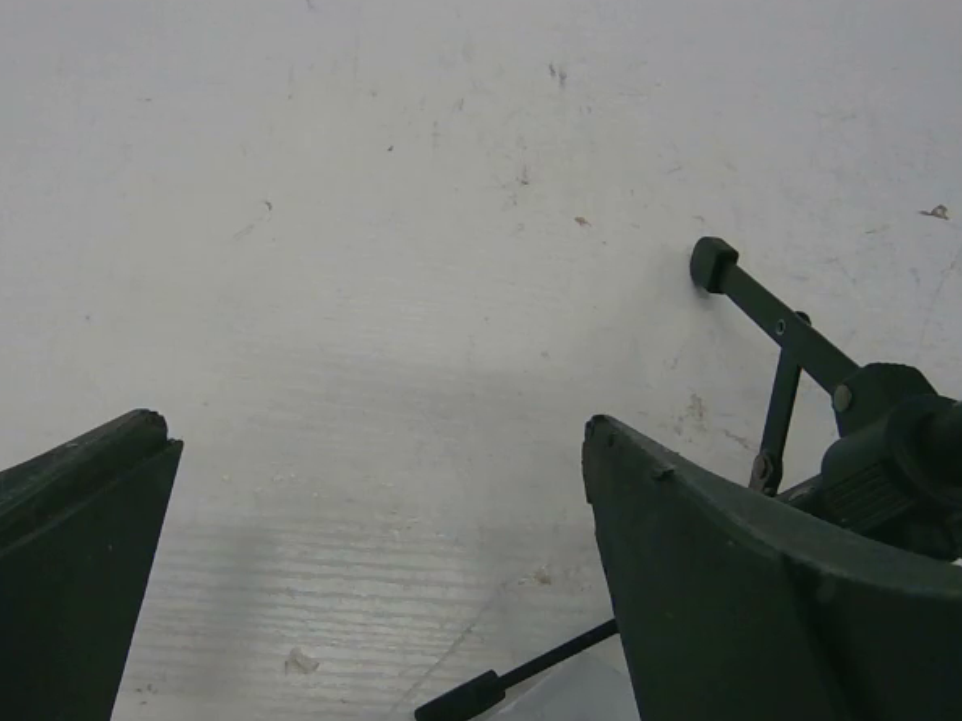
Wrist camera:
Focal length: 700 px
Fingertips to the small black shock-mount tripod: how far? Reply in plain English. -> Around 10.4 cm, I'd say.
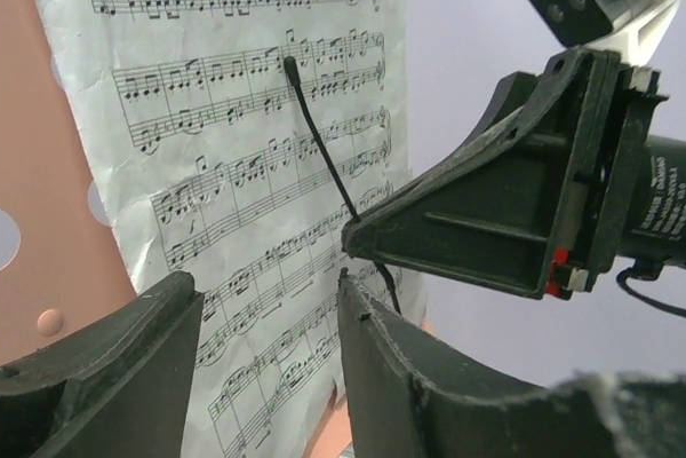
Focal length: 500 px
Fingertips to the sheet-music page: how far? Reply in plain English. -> Around 9.9 cm, I'd say.
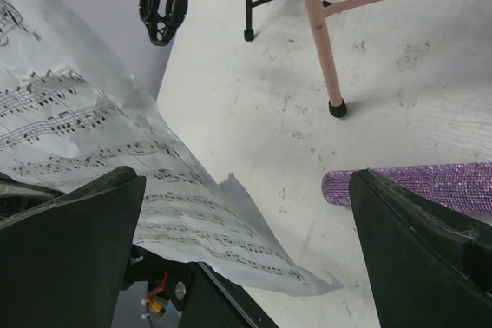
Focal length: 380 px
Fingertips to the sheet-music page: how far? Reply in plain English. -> Around 9.6 cm, I'd say.
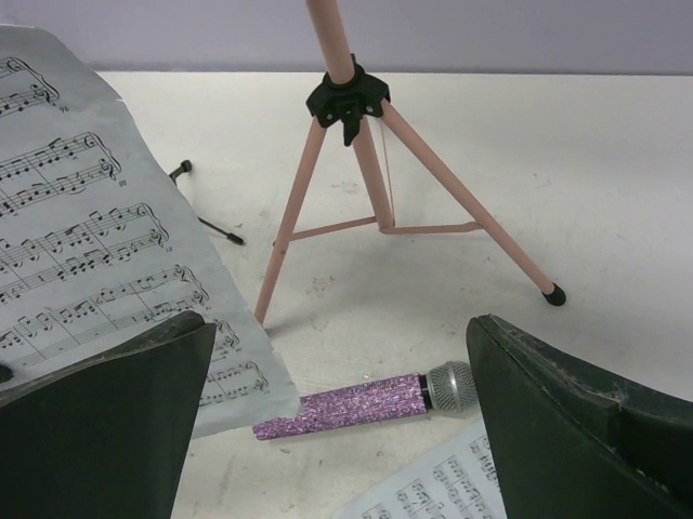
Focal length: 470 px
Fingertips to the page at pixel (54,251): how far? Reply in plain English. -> Around 16.4 cm, I'd say.
